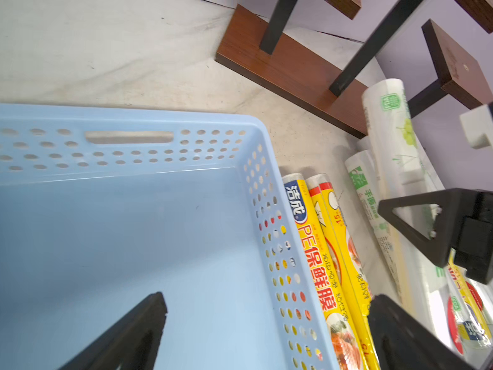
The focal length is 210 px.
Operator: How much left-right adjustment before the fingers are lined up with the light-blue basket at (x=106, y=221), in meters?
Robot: 0.164 meters left
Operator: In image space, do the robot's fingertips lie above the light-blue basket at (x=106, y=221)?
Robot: no
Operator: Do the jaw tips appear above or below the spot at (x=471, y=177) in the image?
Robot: below
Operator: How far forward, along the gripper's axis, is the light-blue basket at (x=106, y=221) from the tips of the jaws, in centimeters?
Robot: 11.1 centimeters
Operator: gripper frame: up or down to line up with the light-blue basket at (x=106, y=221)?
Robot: down
